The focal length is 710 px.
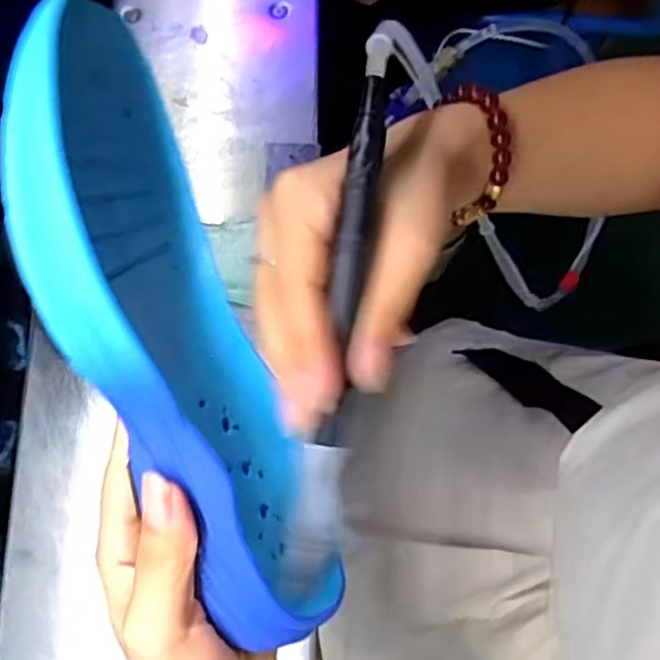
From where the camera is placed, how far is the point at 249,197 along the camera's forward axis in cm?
61.3

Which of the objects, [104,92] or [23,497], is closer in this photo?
[104,92]

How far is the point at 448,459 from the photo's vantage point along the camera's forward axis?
49.0cm

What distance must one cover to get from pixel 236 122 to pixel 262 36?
0.336ft

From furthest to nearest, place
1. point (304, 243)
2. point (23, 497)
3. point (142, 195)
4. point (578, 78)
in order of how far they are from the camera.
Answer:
point (23, 497), point (578, 78), point (142, 195), point (304, 243)

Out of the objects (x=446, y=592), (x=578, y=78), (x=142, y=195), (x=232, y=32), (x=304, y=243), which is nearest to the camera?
(x=304, y=243)

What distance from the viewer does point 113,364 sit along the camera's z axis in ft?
0.721

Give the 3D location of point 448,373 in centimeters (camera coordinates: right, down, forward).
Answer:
(9.2, 3.5, 57.1)

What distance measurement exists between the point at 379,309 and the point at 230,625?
4.86 inches

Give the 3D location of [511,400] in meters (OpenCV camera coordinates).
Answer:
(0.122, 0.048, 0.493)

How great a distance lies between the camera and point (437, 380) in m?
0.568

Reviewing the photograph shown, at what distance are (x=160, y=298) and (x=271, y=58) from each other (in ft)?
1.532

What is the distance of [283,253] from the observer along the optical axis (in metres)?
0.239

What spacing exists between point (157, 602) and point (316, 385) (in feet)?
0.288

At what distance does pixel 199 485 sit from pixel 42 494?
345 millimetres

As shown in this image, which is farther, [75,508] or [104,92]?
[75,508]

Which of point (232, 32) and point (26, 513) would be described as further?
point (232, 32)

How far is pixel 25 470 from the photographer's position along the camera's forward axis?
0.521 m

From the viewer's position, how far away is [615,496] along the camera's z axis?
0.977ft

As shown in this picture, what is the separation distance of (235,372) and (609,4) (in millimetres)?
965

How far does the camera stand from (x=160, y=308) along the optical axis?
260 millimetres

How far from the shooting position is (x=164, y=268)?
0.888 feet

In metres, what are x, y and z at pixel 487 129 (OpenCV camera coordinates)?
(0.065, -0.084, 0.309)
